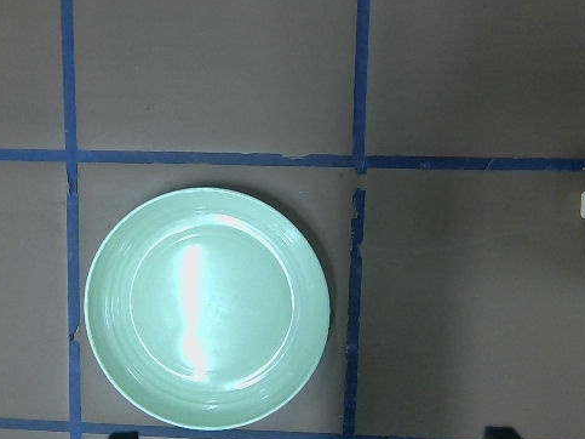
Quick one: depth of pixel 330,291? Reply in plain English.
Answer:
In this image, the depth of pixel 330,291 is roughly 18.7 in.
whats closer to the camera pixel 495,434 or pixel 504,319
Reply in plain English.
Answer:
Of pixel 495,434 and pixel 504,319, nearest the camera position is pixel 495,434.
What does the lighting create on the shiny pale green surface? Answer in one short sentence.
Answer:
It creates a bright white streak of glare.
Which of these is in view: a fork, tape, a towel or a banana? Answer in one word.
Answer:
Tape
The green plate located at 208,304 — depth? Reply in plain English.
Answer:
The distance from the camera to the green plate located at 208,304 is 18.7 in.
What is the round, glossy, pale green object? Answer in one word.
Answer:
Plate
